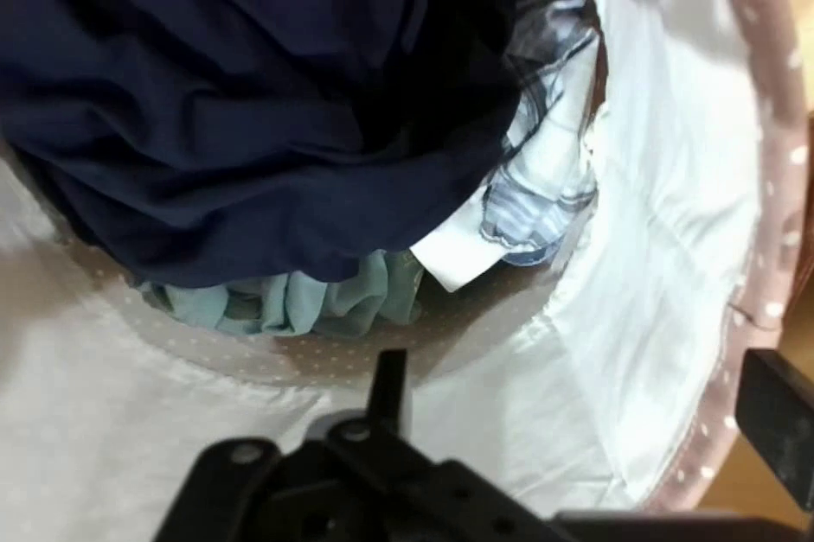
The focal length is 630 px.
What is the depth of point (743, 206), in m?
0.198
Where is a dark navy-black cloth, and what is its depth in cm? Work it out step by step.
Location: (248, 164)
Opposite edges: (9, 144), (500, 144)
Apparent span = 500 - 9 = 491 px
True span: about 24.6 cm
Depth = focal length * true span / apparent span = 630 * 24.6 / 491 = 31.6 cm
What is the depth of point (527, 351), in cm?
41.2
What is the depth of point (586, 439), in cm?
33.6
